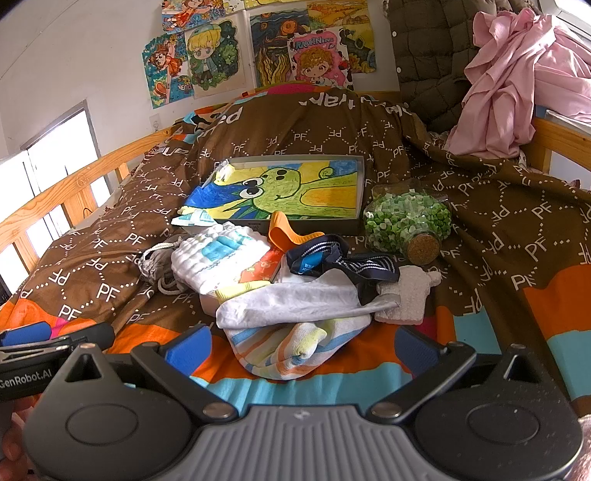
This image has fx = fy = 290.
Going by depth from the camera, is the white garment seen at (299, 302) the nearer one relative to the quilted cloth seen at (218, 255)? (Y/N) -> Y
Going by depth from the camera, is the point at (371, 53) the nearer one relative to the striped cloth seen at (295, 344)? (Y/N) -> N
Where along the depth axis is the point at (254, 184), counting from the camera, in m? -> about 0.653 meters
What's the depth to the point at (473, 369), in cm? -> about 7.1 centimeters
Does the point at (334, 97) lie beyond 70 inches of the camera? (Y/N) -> N
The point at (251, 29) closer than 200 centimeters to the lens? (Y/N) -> Y
